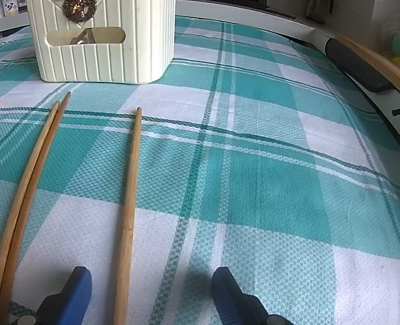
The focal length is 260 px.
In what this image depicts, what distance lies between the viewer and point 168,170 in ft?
0.56

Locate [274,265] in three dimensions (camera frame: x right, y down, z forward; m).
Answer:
(0.043, 0.054, 0.128)

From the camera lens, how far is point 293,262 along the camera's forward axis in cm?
13.1

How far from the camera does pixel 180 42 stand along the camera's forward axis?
0.42 metres

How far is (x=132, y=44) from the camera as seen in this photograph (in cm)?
23.6

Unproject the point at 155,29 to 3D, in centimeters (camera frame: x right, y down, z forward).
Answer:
(-3.9, -14.0, 23.5)

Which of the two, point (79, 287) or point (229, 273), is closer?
point (79, 287)

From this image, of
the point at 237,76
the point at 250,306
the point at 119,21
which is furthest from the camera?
the point at 237,76

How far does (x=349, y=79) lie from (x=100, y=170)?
50.5cm

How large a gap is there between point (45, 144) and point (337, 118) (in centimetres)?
31.2

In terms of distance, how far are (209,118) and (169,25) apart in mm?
141

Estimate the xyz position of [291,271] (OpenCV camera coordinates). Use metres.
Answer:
(0.053, 0.057, 0.126)

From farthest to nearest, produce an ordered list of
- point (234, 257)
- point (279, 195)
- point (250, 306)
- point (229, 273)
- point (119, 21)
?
1. point (119, 21)
2. point (279, 195)
3. point (234, 257)
4. point (229, 273)
5. point (250, 306)

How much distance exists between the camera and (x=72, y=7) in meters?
0.20

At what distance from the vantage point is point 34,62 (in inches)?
13.03

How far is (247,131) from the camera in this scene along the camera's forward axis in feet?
0.72

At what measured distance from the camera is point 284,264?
0.422 ft

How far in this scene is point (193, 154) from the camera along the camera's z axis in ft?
0.61

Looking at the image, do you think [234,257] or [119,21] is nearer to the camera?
[234,257]

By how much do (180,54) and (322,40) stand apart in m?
0.42

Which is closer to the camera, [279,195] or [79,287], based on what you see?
[79,287]

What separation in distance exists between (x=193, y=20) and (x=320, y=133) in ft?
1.62

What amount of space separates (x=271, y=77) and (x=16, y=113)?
1.044 ft
